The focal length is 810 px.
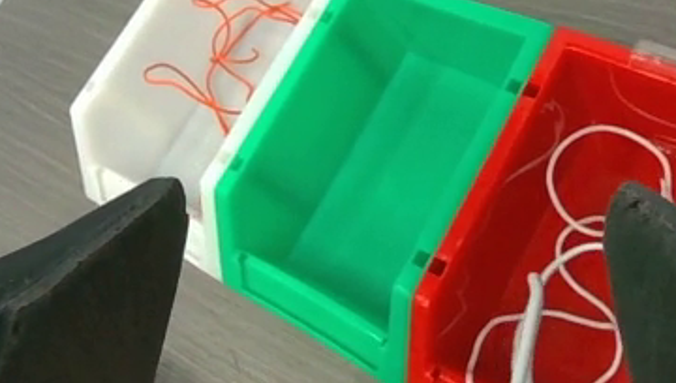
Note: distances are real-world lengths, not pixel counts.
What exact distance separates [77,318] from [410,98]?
379 millimetres

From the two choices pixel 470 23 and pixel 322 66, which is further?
pixel 322 66

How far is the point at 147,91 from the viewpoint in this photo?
50.0cm

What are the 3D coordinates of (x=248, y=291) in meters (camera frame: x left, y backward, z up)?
(0.045, -0.437, -0.051)

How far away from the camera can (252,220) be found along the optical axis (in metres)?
0.431

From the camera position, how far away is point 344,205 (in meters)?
0.466

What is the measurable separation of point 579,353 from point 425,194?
11.8 centimetres

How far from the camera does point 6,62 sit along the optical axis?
63.8 cm

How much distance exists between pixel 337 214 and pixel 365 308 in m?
0.057

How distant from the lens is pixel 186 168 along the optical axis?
52.4 cm

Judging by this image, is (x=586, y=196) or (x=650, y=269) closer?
(x=650, y=269)

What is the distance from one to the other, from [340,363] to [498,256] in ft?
0.358

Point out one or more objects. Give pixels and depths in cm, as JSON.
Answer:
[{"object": "green plastic bin", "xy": [318, 295], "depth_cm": 40.9}, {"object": "red plastic bin", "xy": [487, 203], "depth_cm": 35.2}, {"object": "white plastic bin", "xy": [111, 132], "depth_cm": 49.3}]

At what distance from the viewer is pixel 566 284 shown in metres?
0.397

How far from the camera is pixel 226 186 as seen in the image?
1.346 feet

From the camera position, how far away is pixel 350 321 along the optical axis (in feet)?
1.299

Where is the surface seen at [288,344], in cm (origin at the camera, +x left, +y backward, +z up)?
(2.6, -45.6, -8.2)

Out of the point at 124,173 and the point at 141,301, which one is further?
the point at 124,173
